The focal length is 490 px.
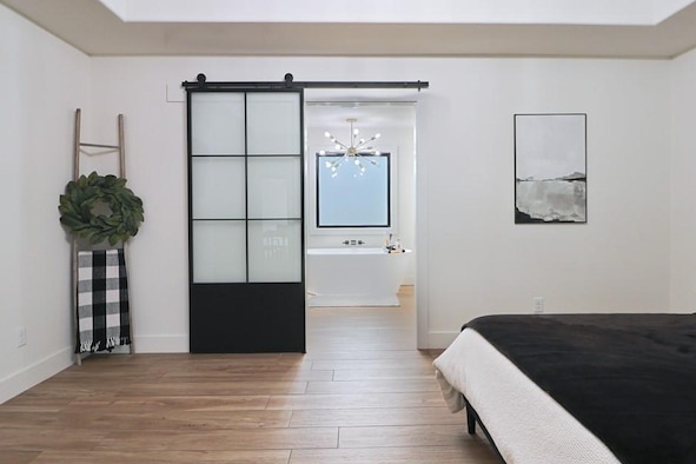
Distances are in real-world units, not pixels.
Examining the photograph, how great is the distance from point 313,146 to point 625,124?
14.6 ft

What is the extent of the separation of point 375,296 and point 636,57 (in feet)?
12.5

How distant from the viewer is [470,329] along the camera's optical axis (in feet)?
7.95

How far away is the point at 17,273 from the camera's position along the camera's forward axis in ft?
10.2

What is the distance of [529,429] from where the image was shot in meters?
1.53

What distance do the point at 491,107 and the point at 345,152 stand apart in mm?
3665

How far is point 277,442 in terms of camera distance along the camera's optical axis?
2418mm

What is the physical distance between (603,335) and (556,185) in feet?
7.37

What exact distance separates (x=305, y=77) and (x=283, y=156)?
0.67 metres

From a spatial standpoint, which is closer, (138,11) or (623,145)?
(138,11)

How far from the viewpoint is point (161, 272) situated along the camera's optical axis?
4.02 metres

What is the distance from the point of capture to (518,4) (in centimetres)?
338

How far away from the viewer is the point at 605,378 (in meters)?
1.55

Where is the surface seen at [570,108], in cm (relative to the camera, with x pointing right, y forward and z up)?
(184, 404, 102)

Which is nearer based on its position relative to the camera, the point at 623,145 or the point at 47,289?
the point at 47,289

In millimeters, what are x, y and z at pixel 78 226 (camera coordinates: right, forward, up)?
(-1945, 3541, 39)

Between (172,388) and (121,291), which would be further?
(121,291)

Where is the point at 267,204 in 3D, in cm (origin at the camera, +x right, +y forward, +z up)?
(-66, 406, 23)

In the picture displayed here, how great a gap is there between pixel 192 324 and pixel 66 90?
2.02 metres

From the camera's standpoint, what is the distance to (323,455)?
228cm

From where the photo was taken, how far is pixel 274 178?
4.06m
